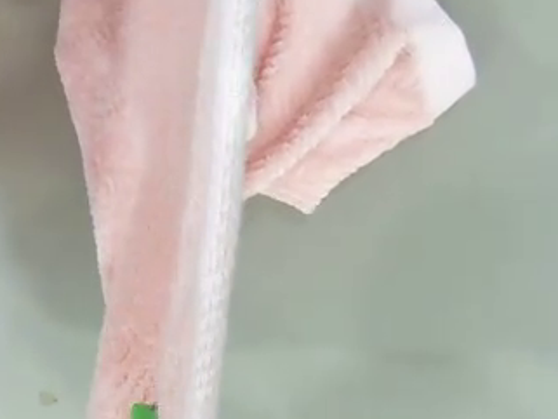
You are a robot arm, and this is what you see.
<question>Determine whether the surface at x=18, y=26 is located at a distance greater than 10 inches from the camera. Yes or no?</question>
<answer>Yes.</answer>
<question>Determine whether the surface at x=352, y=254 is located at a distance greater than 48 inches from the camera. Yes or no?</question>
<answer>No.</answer>
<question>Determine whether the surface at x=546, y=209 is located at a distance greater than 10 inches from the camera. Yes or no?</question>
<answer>Yes.</answer>
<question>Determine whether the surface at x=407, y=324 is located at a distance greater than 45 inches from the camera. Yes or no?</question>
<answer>No.</answer>
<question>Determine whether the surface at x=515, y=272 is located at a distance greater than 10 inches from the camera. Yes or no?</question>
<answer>Yes.</answer>
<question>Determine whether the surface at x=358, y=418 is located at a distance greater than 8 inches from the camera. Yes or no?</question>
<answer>Yes.</answer>
